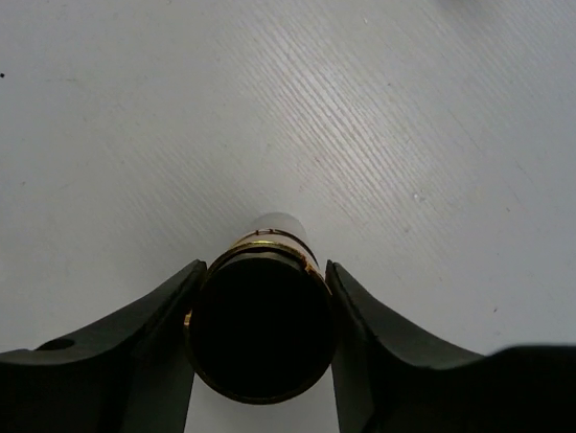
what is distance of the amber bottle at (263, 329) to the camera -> Looks like 109 mm.
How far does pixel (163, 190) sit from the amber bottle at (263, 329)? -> My estimate is 195 mm.
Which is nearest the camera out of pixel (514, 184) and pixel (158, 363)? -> Pixel (158, 363) is the nearer one.
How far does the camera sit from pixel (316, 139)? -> It's 276 mm away.
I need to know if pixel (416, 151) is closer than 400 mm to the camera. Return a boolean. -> True
